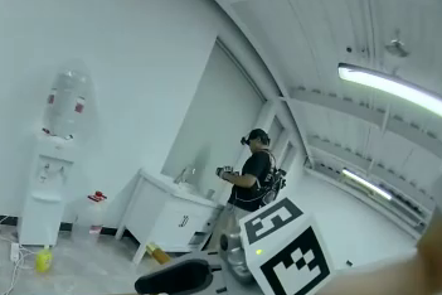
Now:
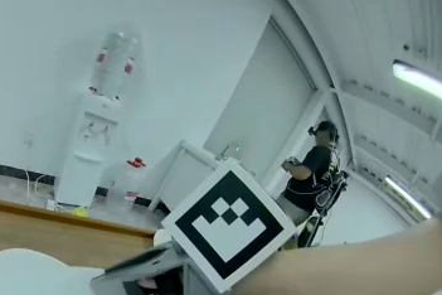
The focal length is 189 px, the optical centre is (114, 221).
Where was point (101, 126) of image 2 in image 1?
[57, 167]
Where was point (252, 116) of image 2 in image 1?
[205, 136]
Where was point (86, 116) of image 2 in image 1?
[41, 159]
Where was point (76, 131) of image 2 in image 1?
[32, 173]
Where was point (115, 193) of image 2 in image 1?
[79, 228]
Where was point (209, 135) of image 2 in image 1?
[166, 160]
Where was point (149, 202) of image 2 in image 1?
[115, 231]
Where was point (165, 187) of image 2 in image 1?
[129, 215]
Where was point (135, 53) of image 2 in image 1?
[85, 92]
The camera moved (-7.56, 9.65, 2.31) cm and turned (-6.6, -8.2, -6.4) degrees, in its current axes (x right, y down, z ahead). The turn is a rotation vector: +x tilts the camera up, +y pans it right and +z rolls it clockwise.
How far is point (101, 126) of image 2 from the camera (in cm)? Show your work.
Match in image 1: (57, 167)
Lens distortion: too large to triangulate
Depth by eye ≈ 120.8 cm
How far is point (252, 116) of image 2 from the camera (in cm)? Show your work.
Match in image 1: (205, 136)
Lens distortion: too large to triangulate
Depth by eye ≈ 172.1 cm
